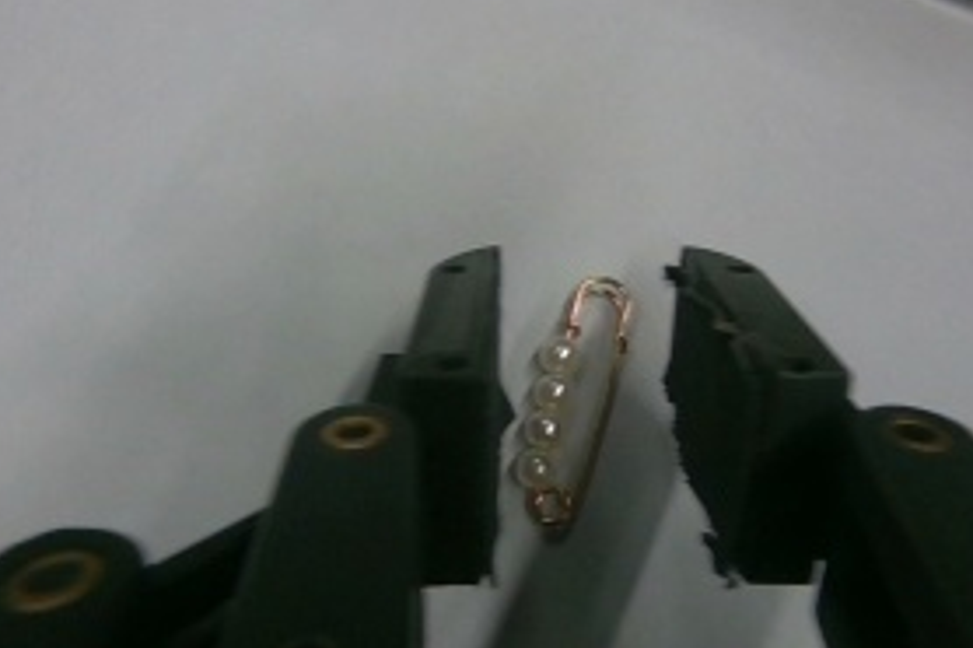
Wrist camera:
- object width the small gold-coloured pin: 1.3 cm
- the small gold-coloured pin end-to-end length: 3.9 cm
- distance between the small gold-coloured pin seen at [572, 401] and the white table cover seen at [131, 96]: 9.3 cm
